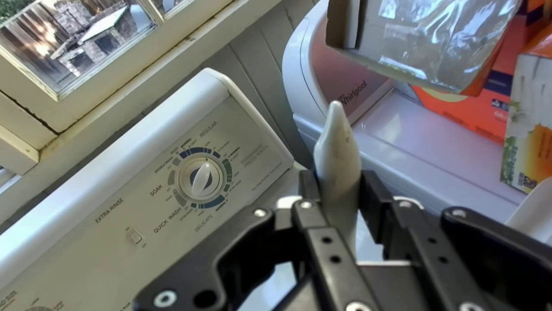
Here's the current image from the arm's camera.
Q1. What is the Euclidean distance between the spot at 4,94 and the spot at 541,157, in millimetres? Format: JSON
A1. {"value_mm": 770}

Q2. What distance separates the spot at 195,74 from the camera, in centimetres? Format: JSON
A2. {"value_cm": 69.2}

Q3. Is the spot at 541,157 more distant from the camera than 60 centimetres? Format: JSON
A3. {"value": false}

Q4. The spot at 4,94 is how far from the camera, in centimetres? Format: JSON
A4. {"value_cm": 54.1}

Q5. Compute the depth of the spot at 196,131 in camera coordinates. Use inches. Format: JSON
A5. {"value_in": 18.5}

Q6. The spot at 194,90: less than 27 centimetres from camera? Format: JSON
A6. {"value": false}

